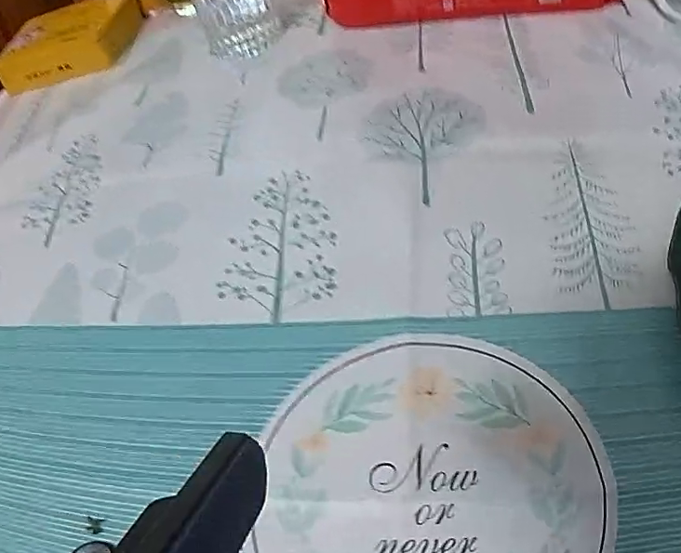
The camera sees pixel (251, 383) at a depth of 34 cm.
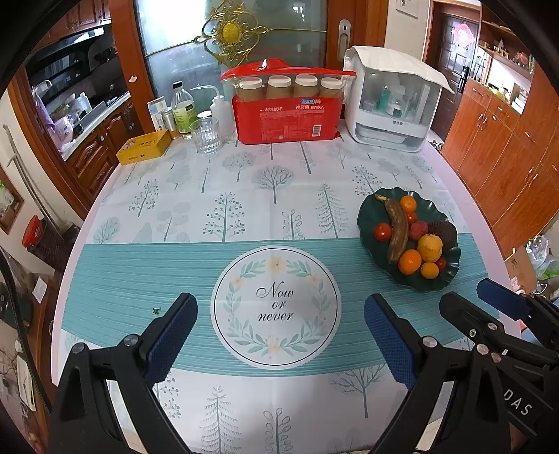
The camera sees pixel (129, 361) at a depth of 5 cm.
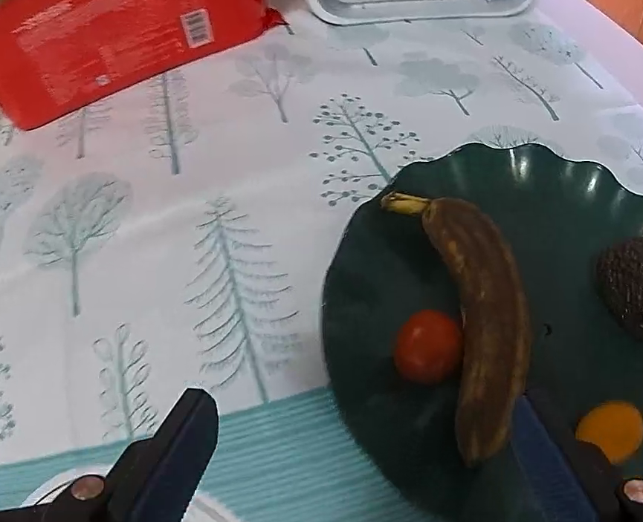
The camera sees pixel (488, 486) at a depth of 18 cm.
